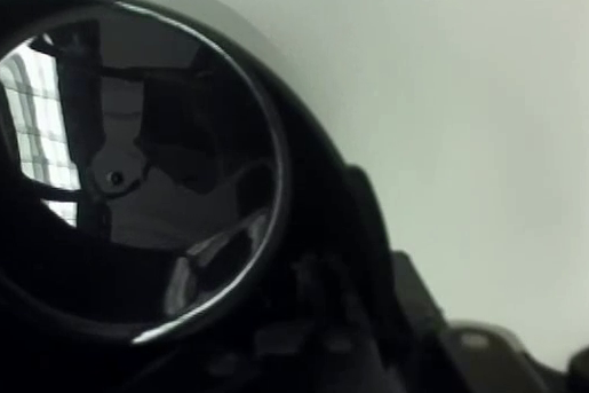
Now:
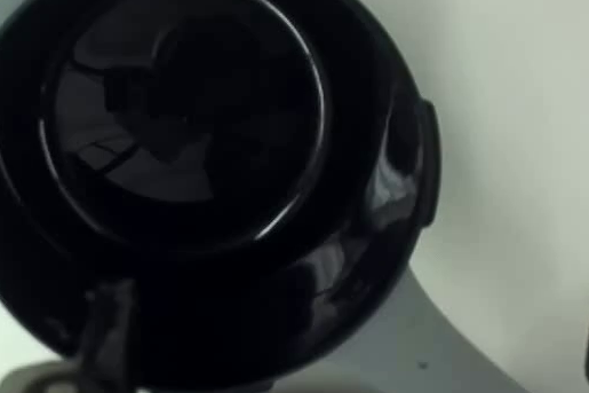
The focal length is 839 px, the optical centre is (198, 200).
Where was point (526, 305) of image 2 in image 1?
hidden
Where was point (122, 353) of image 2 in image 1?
on the gripper
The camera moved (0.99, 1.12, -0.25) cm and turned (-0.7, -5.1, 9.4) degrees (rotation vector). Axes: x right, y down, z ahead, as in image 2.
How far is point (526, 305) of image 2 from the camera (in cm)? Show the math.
Match in image 1: hidden, so can't triangulate
Depth ~ 29.8 cm
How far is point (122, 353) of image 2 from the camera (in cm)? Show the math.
Match in image 1: it moves with the camera, so can't triangulate
Depth ~ 13.0 cm
